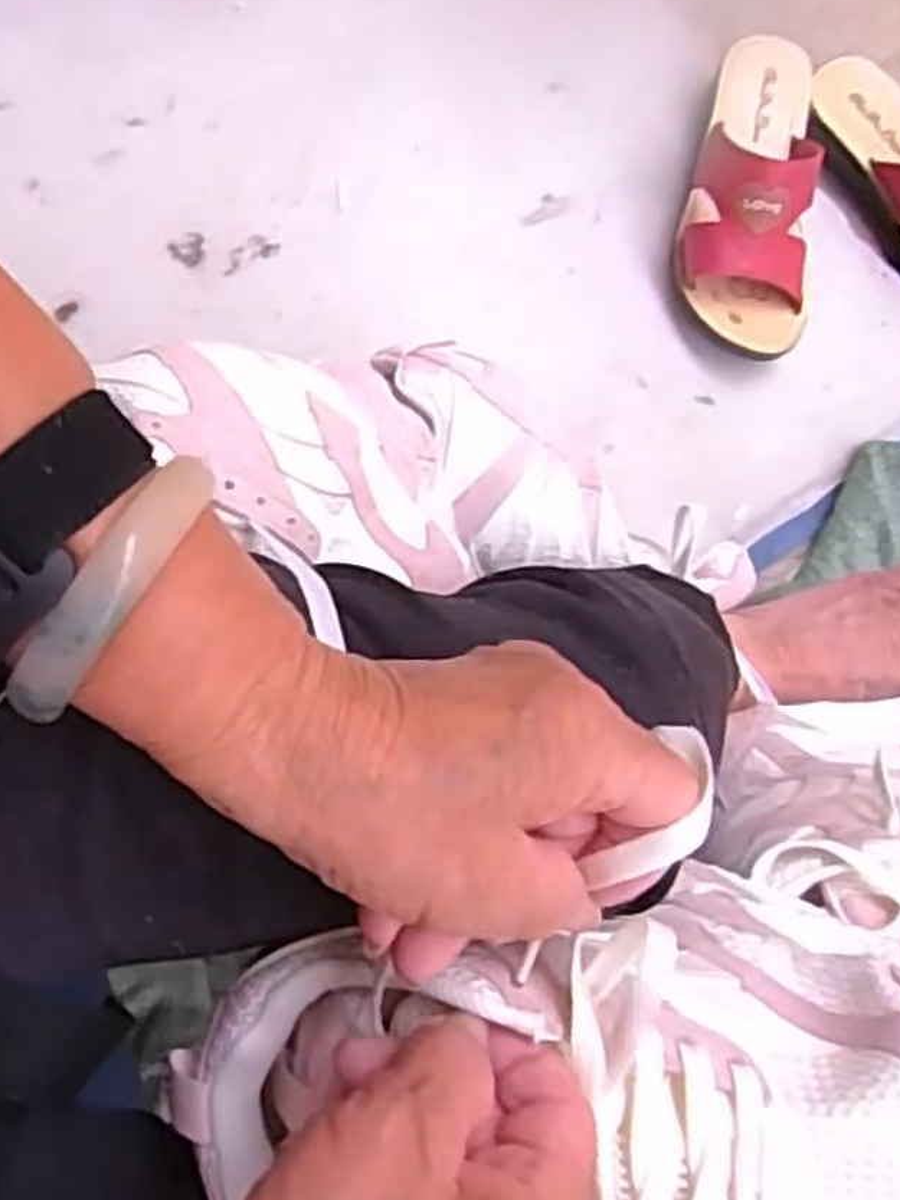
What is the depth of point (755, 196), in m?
0.70
